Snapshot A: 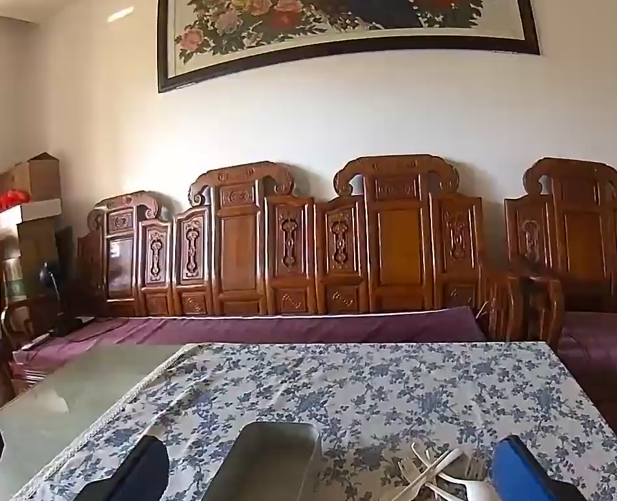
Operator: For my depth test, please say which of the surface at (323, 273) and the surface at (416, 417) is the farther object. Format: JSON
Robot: {"estimate": "surface at (323, 273)"}
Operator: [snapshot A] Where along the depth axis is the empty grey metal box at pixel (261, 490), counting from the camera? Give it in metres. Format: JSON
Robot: {"estimate_m": 0.48}
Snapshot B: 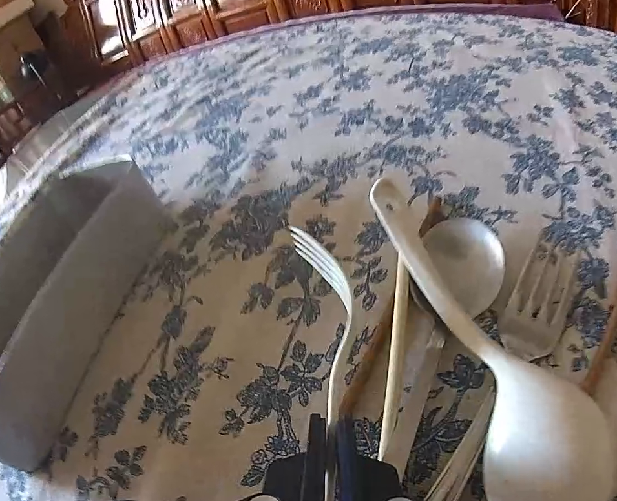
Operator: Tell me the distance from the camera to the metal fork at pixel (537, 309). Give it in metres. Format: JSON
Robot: {"estimate_m": 0.15}
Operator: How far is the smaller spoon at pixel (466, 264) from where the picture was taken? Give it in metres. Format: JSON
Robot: {"estimate_m": 0.17}
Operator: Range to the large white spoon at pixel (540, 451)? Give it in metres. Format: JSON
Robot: {"estimate_m": 0.09}
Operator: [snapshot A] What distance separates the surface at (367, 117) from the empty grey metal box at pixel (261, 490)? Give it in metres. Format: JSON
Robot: {"estimate_m": 1.55}
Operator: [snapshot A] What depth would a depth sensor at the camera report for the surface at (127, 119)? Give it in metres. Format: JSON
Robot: {"estimate_m": 1.97}
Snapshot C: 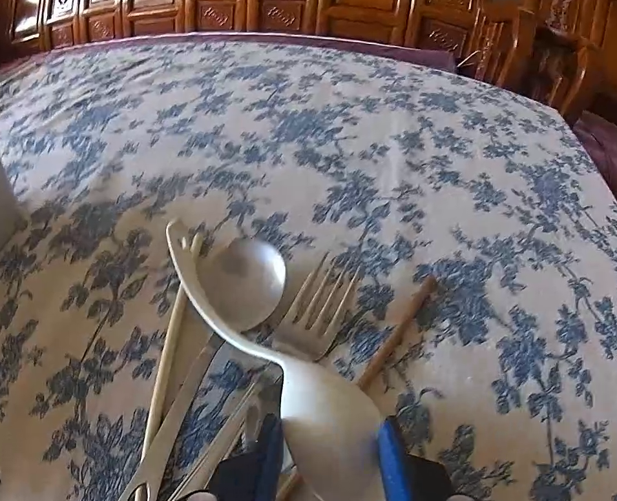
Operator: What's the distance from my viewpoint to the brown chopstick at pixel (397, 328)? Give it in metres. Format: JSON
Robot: {"estimate_m": 0.19}
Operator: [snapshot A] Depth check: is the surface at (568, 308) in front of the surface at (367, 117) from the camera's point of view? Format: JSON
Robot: {"estimate": true}
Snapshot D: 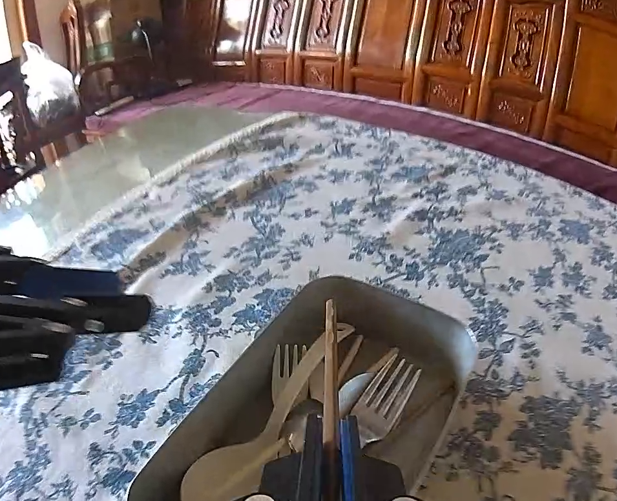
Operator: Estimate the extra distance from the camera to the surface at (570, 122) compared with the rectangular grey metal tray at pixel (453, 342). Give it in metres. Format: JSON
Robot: {"estimate_m": 0.73}
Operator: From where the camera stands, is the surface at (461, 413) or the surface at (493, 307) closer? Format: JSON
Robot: {"estimate": "surface at (461, 413)"}
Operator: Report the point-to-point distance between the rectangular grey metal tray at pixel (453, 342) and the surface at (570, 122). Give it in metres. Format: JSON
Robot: {"estimate_m": 1.11}
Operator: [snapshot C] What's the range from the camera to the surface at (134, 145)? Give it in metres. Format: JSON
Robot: {"estimate_m": 0.32}
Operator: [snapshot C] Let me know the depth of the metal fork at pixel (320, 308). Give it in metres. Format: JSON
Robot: {"estimate_m": 0.20}
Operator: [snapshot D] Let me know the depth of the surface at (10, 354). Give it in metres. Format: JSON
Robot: {"estimate_m": 0.09}
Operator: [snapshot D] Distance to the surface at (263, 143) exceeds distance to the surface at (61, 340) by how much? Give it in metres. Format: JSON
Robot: {"estimate_m": 0.54}
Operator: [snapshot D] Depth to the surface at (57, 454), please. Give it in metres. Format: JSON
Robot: {"estimate_m": 0.22}
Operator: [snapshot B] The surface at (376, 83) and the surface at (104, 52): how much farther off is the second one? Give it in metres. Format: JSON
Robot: {"estimate_m": 1.21}
